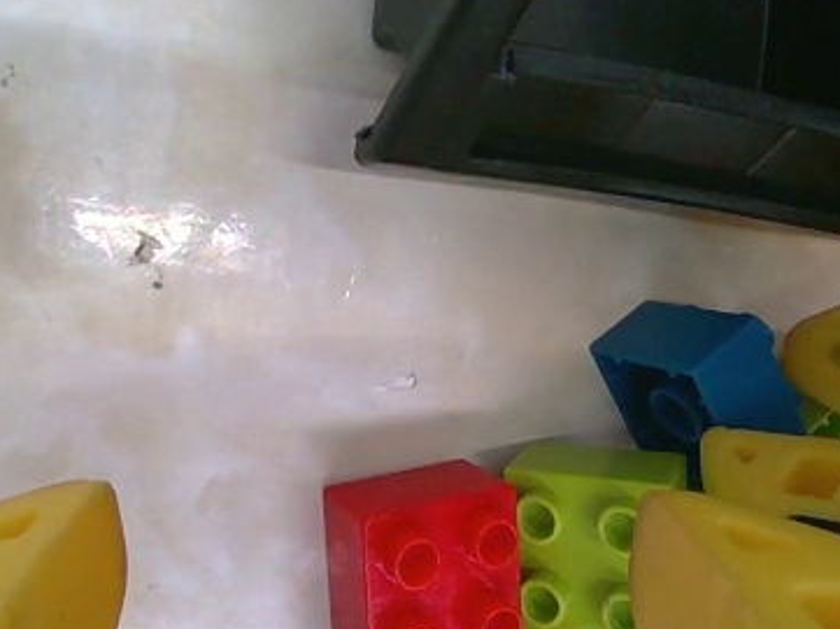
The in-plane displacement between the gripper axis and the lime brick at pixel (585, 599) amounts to 1.5 inches to the right and 2.8 inches down.
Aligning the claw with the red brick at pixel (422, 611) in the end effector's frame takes 0.3 inches to the right and 2.6 inches down.
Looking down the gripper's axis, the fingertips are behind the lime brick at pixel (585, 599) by 2.0 inches.
